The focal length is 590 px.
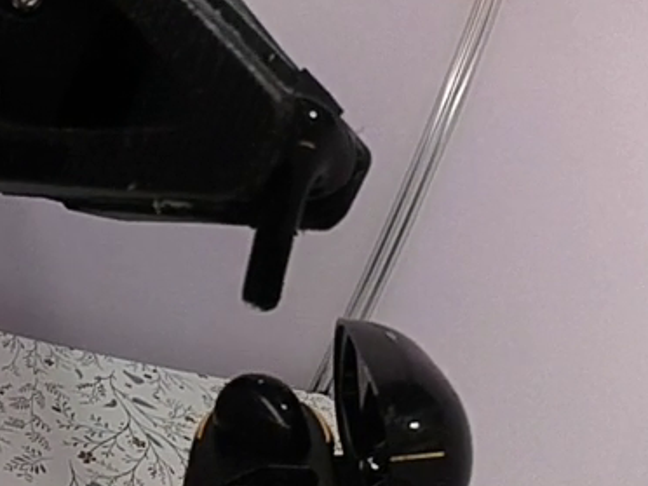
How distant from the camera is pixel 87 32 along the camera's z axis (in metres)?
0.102

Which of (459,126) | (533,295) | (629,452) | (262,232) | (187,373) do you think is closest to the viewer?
(262,232)

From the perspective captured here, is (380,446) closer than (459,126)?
Yes

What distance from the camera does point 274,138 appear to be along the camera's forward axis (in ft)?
0.251

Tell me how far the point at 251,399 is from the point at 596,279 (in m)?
0.687

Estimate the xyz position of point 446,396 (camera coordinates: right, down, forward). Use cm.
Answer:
(2.0, 2.5, 9.3)

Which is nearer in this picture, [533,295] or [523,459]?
[523,459]

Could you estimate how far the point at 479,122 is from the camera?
35.95 inches

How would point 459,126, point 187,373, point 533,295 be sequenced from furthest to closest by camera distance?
point 459,126 > point 187,373 > point 533,295

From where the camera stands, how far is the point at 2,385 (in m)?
0.545

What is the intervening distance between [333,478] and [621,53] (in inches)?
32.09

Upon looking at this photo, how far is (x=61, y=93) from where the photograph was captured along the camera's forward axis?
10.5 centimetres

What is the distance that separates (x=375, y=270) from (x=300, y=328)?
0.513 ft

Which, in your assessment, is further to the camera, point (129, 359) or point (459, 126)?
point (459, 126)

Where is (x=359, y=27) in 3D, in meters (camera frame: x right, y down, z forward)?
(0.058, -0.320, 0.845)

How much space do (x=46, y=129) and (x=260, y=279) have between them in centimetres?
4.5

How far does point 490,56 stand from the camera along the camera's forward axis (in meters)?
0.927

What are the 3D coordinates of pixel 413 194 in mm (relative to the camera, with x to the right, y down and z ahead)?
(148, -80, 973)

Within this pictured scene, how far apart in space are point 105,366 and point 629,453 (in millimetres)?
640

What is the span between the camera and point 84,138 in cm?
8.9

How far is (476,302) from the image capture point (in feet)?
2.713

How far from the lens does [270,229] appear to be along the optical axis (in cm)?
8.3

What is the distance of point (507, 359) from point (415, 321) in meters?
0.184
